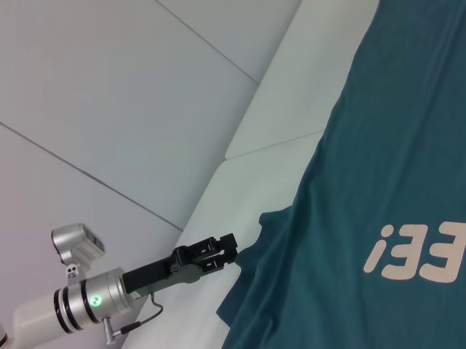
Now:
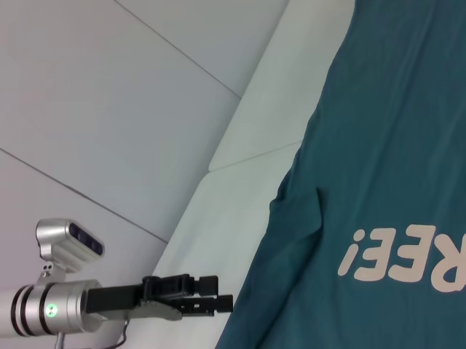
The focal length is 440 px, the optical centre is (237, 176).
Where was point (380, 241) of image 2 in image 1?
[410, 238]
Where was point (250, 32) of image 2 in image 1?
[270, 17]
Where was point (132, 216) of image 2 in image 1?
[148, 203]
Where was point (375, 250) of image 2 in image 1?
[405, 247]
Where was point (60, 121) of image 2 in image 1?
[77, 105]
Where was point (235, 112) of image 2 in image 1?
[253, 99]
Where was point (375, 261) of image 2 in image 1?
[404, 259]
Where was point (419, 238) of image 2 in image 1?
[453, 236]
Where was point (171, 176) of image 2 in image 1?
[187, 163]
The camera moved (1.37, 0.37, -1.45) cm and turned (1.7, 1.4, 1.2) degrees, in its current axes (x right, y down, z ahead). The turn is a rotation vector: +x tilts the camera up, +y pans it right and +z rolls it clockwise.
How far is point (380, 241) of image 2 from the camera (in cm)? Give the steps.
Match in image 1: (410, 238)
Lens distortion: small
Without the rotation = (410, 238) rotated by (-1.7, -1.4, -1.2) degrees = (400, 247)
Disparity in x = 400 - 380 = 20 px
Pixels from centre = 400 - 237 = 163 px
Depth = (focal length × move right - pixels from centre × move ahead) / disparity = (440 × 1.37 - 163 × (-1.45)) / 20 = (602.8 - (-236.35)) / 20 = 839.15 / 20 = 42.0 cm
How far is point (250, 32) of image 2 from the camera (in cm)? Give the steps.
Match in image 1: (270, 17)
Lens distortion: small
Without the rotation = (270, 17) rotated by (-1.7, -1.4, -1.2) degrees = (256, 31)
Disparity in x = 256 - 250 = 6 px, too small to triangulate
Estimated depth ≈ 105.5 cm
